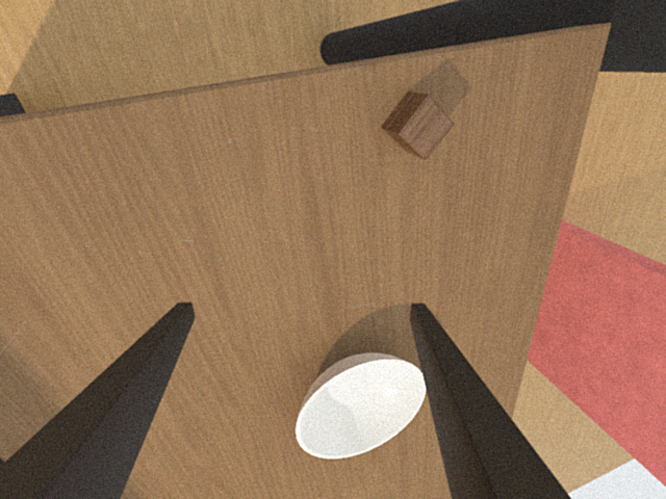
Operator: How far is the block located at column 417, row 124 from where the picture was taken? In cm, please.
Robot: 20.3
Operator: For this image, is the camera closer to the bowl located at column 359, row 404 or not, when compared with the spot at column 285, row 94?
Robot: no
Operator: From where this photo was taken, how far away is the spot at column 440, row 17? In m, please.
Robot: 0.490
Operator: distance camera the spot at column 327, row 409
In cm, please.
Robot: 33.6
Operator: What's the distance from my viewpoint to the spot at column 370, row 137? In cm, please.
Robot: 22.7
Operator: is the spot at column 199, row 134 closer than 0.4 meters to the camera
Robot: yes
